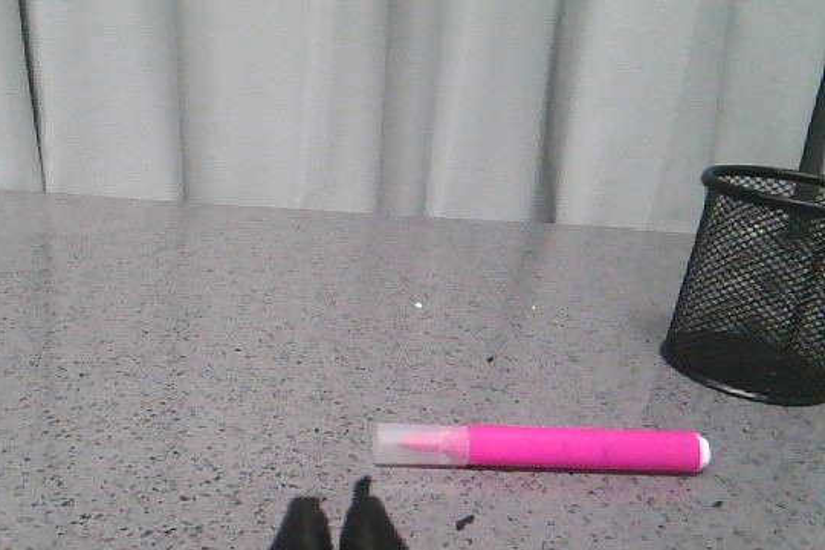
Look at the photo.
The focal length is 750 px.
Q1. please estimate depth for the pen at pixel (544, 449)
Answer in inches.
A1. ~11in

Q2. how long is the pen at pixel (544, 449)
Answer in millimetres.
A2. ~132mm

